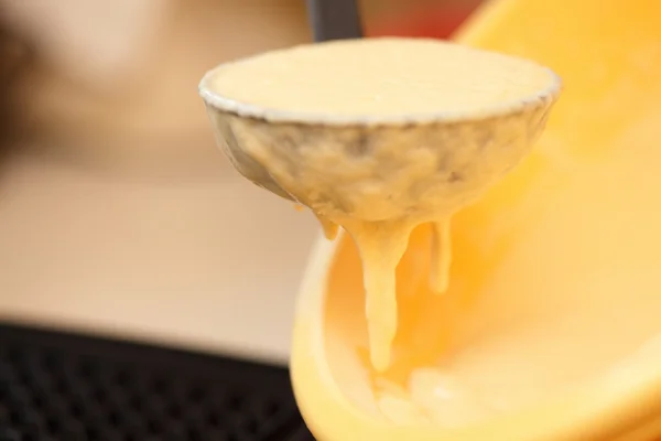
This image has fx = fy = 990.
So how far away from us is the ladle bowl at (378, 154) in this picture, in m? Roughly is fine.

0.24 metres

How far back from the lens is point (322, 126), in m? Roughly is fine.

0.24 metres

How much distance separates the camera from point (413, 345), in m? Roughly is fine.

0.35 metres

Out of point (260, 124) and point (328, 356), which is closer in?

Point (260, 124)

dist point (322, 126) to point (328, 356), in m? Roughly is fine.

0.09 metres

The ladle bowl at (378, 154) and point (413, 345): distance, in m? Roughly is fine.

0.12 metres

